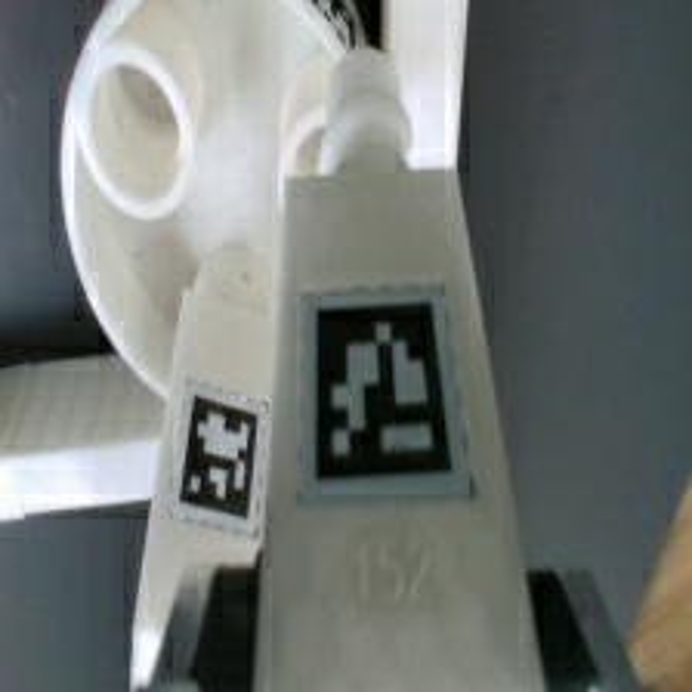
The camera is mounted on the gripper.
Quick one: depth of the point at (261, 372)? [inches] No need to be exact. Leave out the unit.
6

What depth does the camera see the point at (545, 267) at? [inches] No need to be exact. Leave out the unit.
8

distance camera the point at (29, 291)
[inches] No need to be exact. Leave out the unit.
8

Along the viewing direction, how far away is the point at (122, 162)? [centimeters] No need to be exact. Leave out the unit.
15

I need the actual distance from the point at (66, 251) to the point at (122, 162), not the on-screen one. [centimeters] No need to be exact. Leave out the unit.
6

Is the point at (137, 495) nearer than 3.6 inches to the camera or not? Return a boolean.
False

